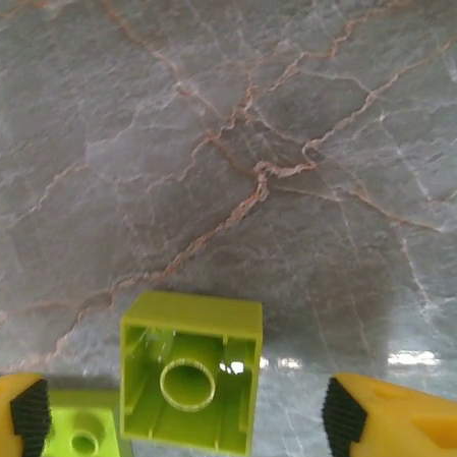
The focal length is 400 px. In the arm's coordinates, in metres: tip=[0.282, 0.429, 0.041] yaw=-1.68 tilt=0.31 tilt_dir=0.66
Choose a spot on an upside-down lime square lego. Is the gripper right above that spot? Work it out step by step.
Upside-down lime square lego: at (190, 372)
Spot straight below the gripper: (185, 390)
Offset right in the image ≈ 0.001 m
Offset up in the image ≈ 0.002 m
Image right, in the arm's axes = (cos(yaw), sin(yaw)) = (cos(-1.68), sin(-1.68)) = (-0.109, -0.994)
Image up, in the arm's axes = (-sin(yaw), cos(yaw)) = (0.994, -0.109)
Move = offset right · image right + offset up · image up = 0.001 · (-0.109, -0.994) + 0.002 · (0.994, -0.109) = (0.002, -0.001) m
New position = tip + move = (0.282, 0.429) + (0.002, -0.001) = (0.284, 0.428) m
Distance to move = √(0.002² + (-0.001)²) = 0.002 m
Lined up (within 0.02 m)? 0.002 < 0.02, so yes
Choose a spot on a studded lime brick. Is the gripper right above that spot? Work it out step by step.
Studded lime brick: at (83, 448)
Spot straight below the gripper: (185, 390)
Offset right in the image ≈ -0.032 m
Offset up in the image ≈ -0.030 m
Image right, in the arm's axes = (cos(yaw), sin(yaw)) = (cos(-1.68), sin(-1.68)) = (-0.109, -0.994)
Image up, in the arm's axes = (-sin(yaw), cos(yaw)) = (0.994, -0.109)
Move = offset right · image right + offset up · image up = -0.032 · (-0.109, -0.994) + (-0.030) · (0.994, -0.109) = (-0.026, 0.035) m
New position = tip + move = (0.282, 0.429) + (-0.026, 0.035) = (0.256, 0.464) m
Distance to move = √((-0.026)² + 0.035²) = 0.044 m
Lined up (within 0.02 m)? 0.044 ≥ 0.02, so no
